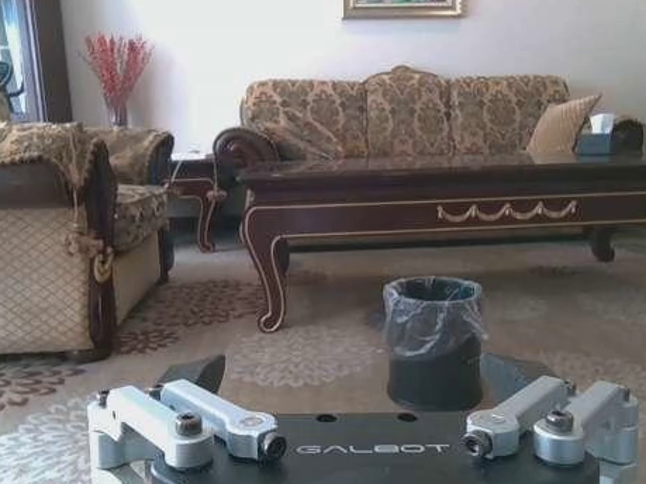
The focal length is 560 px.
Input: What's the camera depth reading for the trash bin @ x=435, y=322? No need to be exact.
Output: Depth: 1.2 m.
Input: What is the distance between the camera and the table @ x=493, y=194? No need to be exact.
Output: I'd say 1.7 m.
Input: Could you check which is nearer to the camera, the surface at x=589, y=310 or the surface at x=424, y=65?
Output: The surface at x=589, y=310 is closest.
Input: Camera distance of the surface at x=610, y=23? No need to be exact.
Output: Depth: 3.7 m.
